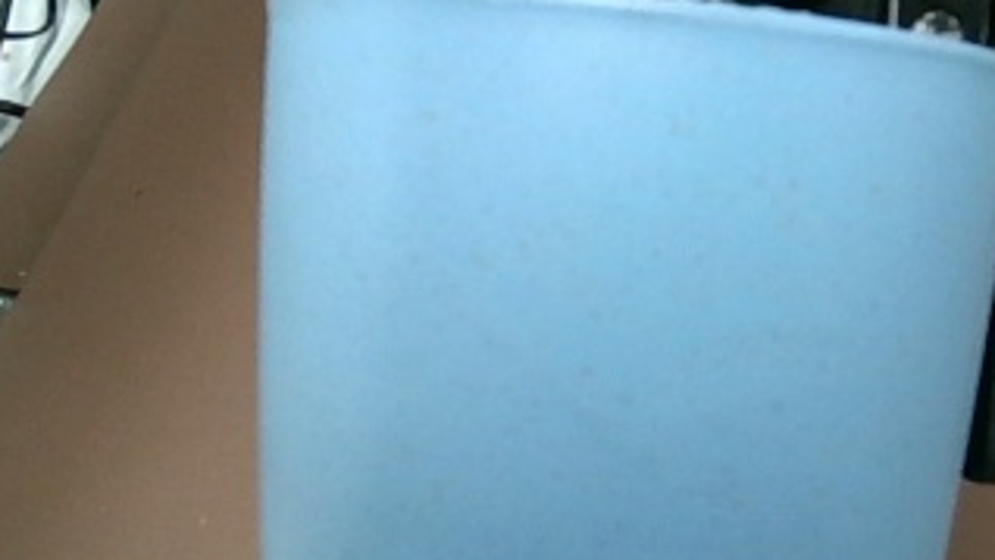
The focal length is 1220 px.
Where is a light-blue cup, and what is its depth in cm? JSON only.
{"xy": [627, 270], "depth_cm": 9.9}
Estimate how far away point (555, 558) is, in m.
0.103
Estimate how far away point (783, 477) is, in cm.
10.5
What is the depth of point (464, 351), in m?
0.101
